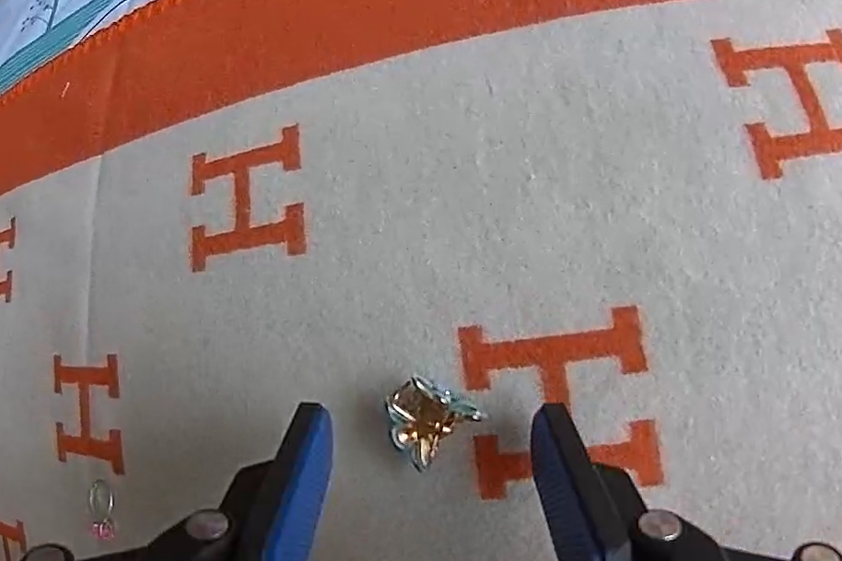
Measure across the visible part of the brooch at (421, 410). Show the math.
Real size ~ 1.7 cm
Opposite edges: (400, 385), (444, 437)
Size in pixels = sqrt((444 - 400)**2 + (437 - 385)**2) = 68 px
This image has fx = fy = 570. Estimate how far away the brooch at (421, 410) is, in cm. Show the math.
Depth = focal length * real size / size in pixels = 570 * 1.7 / 68 = 14.2 cm
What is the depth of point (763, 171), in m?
0.13
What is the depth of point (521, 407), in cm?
13.6
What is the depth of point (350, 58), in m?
0.17
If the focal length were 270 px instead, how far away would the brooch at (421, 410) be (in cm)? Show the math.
Depth = focal length * real size / size in pixels = 270 * 1.7 / 68 = 6.8 cm
